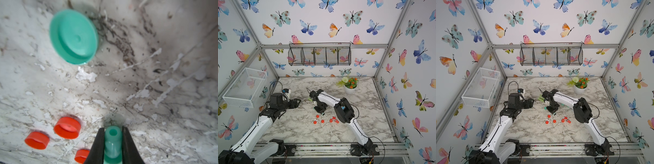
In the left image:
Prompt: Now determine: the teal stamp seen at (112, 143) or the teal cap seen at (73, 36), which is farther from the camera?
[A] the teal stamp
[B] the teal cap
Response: [A] the teal stamp

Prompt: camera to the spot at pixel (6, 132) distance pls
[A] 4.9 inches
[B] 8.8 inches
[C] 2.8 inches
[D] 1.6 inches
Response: [A] 4.9 inches

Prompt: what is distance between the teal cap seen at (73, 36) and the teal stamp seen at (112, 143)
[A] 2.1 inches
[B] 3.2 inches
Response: [B] 3.2 inches

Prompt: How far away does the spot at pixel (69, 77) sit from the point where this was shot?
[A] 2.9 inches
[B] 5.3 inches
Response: [A] 2.9 inches

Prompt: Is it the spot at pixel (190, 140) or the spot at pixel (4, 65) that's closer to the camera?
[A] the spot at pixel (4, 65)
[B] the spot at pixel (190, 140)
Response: [A] the spot at pixel (4, 65)

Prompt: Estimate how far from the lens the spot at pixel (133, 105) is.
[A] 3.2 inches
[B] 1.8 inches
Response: [A] 3.2 inches

